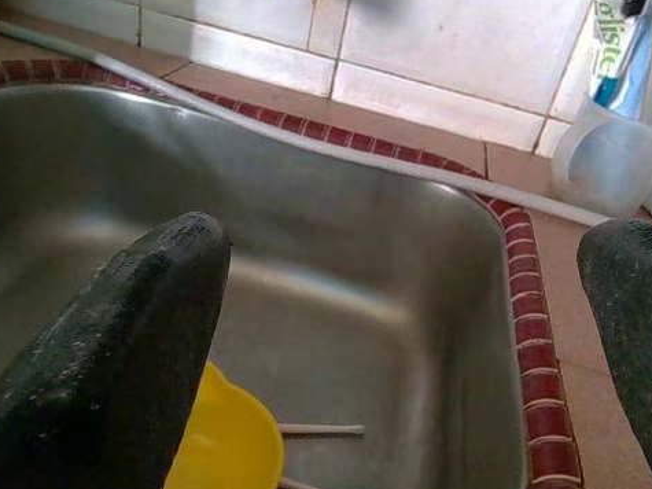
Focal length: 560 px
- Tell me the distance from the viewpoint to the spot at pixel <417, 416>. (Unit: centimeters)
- I'd say 39.0cm.
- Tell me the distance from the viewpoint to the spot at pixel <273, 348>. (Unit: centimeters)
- I'd say 43.6cm.
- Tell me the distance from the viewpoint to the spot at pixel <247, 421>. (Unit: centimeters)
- I'd say 33.5cm.
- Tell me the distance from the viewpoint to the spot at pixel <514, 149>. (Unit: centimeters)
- I'd say 48.6cm.
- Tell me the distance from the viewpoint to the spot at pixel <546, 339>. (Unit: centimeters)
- I'd say 27.9cm.
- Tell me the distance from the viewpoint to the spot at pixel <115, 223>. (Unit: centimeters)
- I'd say 49.3cm.
